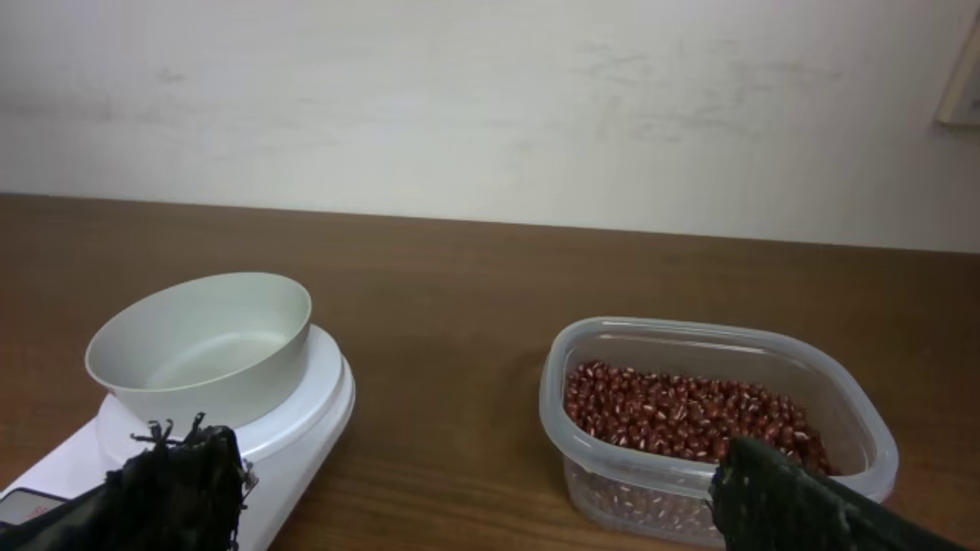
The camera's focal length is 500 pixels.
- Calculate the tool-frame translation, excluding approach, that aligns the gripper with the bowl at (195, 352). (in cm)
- 19.7 cm left and 11.5 cm down
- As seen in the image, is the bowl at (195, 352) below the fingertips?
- no
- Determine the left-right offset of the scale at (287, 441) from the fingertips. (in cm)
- 11.3 cm left
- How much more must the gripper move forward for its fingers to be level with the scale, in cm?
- 14.3 cm
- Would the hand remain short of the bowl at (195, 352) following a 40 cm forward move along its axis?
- no
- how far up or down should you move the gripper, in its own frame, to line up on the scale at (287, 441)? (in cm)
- 13.1 cm down
